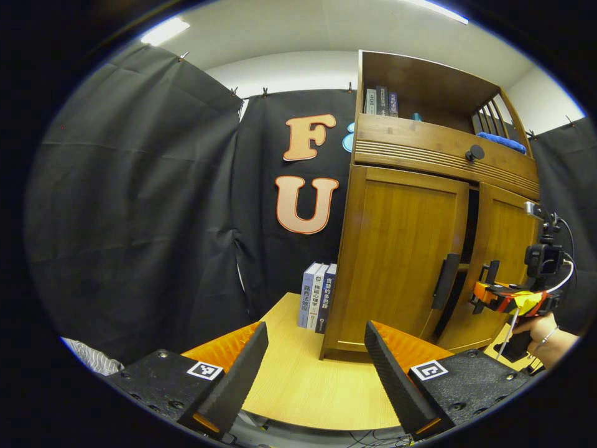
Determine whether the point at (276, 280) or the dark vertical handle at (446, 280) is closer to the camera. the dark vertical handle at (446, 280)
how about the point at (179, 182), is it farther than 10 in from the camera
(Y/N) Y
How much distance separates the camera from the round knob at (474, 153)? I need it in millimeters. 281 mm
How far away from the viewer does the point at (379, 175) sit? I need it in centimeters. 38.8 cm
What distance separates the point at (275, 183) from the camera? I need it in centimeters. 106.9 cm
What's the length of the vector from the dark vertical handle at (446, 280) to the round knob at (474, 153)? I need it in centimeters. 32.8 cm
